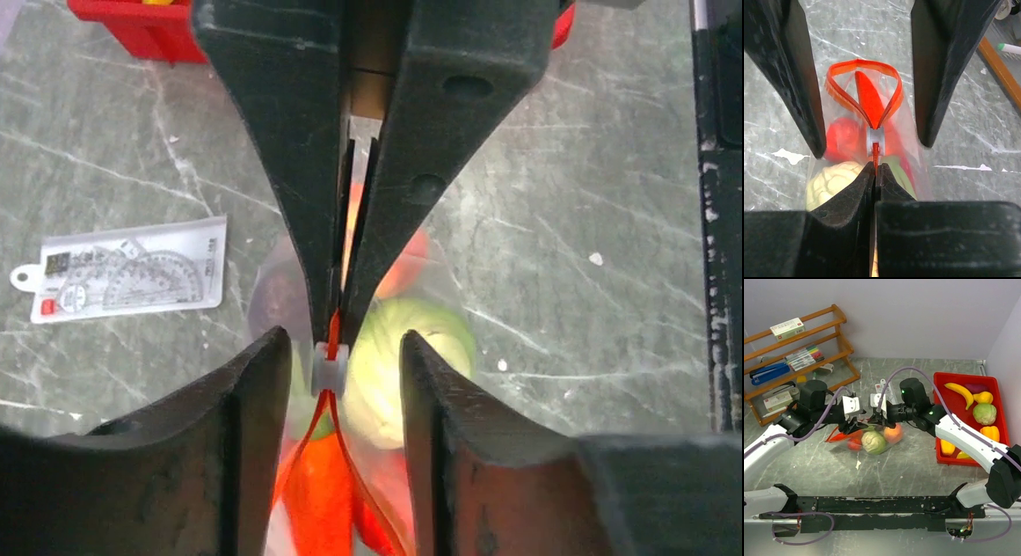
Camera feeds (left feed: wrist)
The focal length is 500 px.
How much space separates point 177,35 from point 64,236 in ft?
0.689

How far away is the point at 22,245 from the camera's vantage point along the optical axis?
453 mm

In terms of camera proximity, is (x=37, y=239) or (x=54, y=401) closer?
(x=54, y=401)

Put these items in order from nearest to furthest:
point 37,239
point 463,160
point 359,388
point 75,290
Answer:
point 463,160
point 359,388
point 75,290
point 37,239

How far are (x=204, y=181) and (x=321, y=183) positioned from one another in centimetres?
37.1

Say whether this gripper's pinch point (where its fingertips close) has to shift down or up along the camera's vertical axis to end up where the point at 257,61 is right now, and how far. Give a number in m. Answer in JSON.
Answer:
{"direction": "up", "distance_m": 0.052}

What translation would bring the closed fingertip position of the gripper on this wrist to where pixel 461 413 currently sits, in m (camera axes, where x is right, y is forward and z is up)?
(0.023, -0.064, -0.005)

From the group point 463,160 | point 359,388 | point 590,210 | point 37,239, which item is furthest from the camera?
point 37,239

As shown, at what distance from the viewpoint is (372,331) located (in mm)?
287

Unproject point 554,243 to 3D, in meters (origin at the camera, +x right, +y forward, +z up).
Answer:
(0.139, 0.380, 0.026)

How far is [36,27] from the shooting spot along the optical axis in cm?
55.6

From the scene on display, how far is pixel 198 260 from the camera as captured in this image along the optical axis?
1.373 feet

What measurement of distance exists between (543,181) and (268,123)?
345mm

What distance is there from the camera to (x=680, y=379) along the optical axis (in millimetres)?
334

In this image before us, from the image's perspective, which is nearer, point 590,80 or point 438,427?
point 438,427

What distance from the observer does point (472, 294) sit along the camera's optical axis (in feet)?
1.233

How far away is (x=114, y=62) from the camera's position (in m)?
0.518

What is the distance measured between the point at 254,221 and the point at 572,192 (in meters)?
0.259

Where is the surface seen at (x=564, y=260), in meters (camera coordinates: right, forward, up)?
(0.144, 0.374, 0.012)

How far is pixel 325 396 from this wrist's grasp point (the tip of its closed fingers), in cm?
1.7

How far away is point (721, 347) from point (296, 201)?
0.342 m

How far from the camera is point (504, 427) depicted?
0.078 metres

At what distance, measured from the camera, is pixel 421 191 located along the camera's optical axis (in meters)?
0.111

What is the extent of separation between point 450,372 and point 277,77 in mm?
68

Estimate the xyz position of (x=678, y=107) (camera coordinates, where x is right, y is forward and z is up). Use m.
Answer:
(0.248, 0.403, 0.137)

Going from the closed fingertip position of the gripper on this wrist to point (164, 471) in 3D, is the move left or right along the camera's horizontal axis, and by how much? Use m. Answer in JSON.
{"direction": "left", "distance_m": 0.016}

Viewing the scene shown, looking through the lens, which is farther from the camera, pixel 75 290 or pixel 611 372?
pixel 75 290
